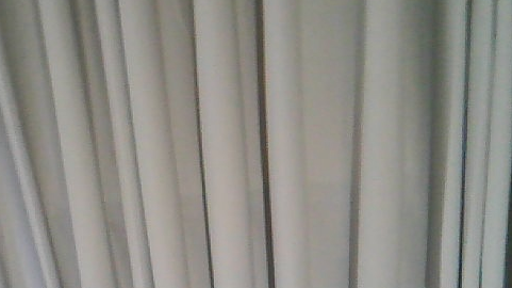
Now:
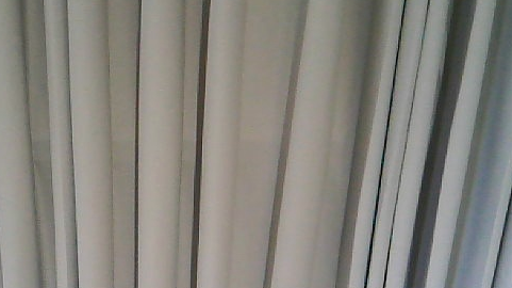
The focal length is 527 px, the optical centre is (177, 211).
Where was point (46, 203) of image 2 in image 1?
[122, 260]
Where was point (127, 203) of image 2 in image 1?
[199, 254]
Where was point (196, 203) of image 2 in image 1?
[268, 249]
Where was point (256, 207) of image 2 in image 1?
[330, 248]
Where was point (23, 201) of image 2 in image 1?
[102, 261]
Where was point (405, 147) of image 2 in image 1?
[484, 178]
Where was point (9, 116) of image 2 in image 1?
[82, 185]
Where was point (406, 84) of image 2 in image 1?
[478, 114]
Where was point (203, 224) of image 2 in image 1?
[277, 271]
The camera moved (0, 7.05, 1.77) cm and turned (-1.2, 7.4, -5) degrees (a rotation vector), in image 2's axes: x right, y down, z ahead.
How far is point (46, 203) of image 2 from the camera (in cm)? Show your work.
Same point in image 1: (122, 260)
Lens distortion: small
Corrected for the turn = (122, 260) rotated by (1.2, -7.4, 5) degrees = (48, 242)
Parallax in y = 242 - 203 = 39 px
Pixels from centre = 242 - 211 = 31 px
Depth = (focal length * move down - pixels from centre * move ahead) / parallax = (527 * 7.05 - 31 * 1.77) / 39 = (3715.35 - 54.87) / 39 = 3660.48 / 39 = 93.9 cm
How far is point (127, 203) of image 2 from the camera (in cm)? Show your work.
Same point in image 1: (199, 254)
Lens distortion: small
Corrected for the turn = (199, 254) rotated by (1.2, -7.4, 5) degrees = (128, 242)
Parallax in y = 242 - 203 = 39 px
Pixels from centre = 242 - 211 = 31 px
Depth = (focal length * move down - pixels from centre * move ahead) / parallax = (527 * 7.05 - 31 * 1.77) / 39 = (3715.35 - 54.87) / 39 = 3660.48 / 39 = 93.9 cm
